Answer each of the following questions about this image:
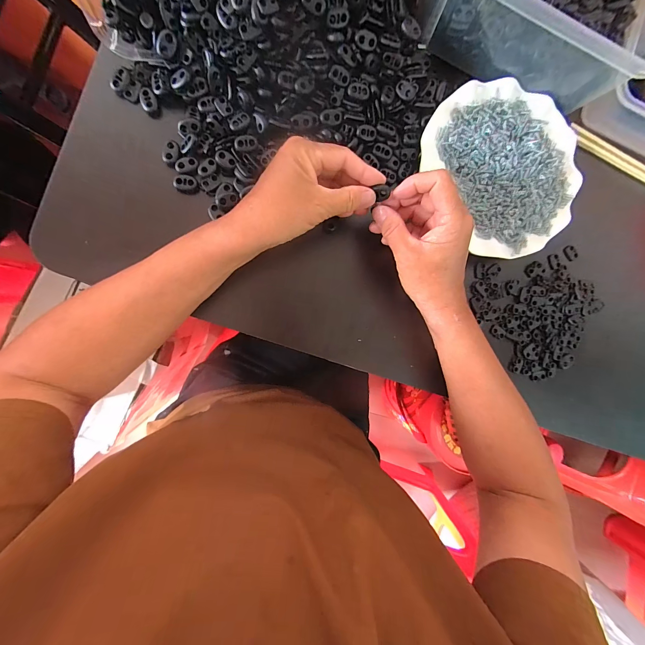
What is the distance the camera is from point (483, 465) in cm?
30.5

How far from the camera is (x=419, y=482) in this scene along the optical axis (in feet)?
3.36

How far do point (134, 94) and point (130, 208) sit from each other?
0.337ft

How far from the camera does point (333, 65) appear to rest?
10.99 inches

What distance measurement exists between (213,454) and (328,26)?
1.288ft

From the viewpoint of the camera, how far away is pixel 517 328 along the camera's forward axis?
0.35 metres

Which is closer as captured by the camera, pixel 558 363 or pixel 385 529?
pixel 385 529

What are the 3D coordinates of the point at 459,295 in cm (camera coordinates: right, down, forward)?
(12.5, -2.5, 27.7)

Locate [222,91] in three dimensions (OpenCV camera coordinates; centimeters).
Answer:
(-9.3, -21.4, 28.1)

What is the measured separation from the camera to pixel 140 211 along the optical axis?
299 mm

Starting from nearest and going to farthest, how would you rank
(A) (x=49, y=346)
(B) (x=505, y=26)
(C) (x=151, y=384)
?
(A) (x=49, y=346), (B) (x=505, y=26), (C) (x=151, y=384)

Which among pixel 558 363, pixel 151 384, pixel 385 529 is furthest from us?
pixel 151 384

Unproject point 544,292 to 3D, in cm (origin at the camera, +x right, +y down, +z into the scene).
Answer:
(26.1, -3.5, 35.5)

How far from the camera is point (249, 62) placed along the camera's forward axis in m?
0.27

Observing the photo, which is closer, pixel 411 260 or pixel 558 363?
pixel 411 260

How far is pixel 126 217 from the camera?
0.968 ft

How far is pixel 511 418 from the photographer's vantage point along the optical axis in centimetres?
29.0

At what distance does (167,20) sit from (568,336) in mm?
515

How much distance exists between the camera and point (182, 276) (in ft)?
0.77

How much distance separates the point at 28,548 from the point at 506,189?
462mm

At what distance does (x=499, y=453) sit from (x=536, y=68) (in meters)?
0.39

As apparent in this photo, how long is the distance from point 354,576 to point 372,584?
0.01 meters

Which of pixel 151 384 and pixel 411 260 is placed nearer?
pixel 411 260
